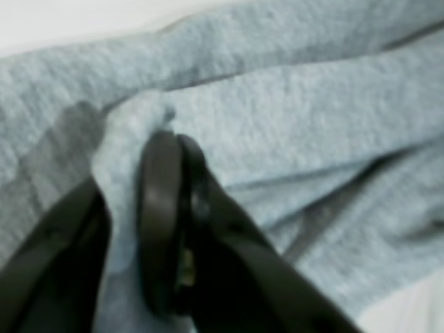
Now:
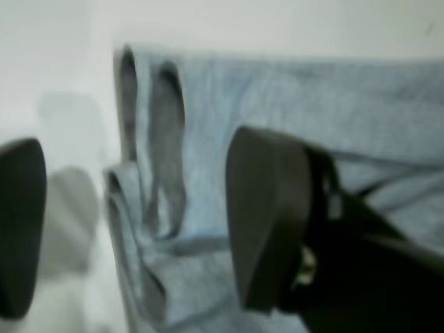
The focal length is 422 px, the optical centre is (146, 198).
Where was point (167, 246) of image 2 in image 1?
out of view
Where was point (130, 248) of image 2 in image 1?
out of view
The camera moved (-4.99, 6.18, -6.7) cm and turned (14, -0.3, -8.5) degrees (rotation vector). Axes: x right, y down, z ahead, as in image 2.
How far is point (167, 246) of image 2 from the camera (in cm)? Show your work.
Same point in image 1: out of view, so can't triangulate
Estimated depth ≈ 20.9 cm
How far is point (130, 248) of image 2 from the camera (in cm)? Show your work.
Same point in image 1: out of view, so can't triangulate
Estimated depth ≈ 20.3 cm
